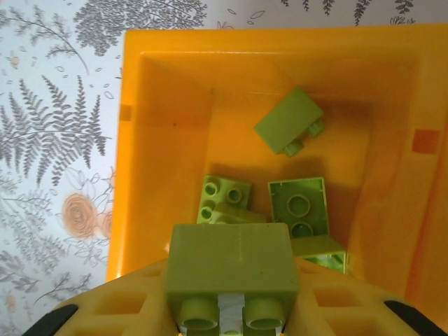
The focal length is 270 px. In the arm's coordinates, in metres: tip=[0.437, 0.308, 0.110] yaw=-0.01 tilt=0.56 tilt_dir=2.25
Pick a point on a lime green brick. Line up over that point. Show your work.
Lime green brick: pixel (218, 189)
Going straight down, the gripper lands at: (229, 271)
Offset right in the picture ≈ -0.035 m
Offset up in the picture ≈ 0.021 m
Picture right, in the arm's axes = (cos(yaw), sin(yaw)) = (cos(-0.01), sin(-0.01)) = (1.000, -0.010)
Picture up, in the arm's axes = (-sin(yaw), cos(yaw)) = (0.010, 1.000)
Move = offset right × picture right + offset up × picture up = -0.035 × (1.000, -0.010) + 0.021 × (0.010, 1.000) = (-0.035, 0.021) m
Target = tip + move = (0.437, 0.308) + (-0.035, 0.021) = (0.402, 0.329) m
Distance to move = √((-0.035)² + 0.021²) = 0.041 m
Lined up before the move (within 0.02 m)? 0.041 ≥ 0.02, so no
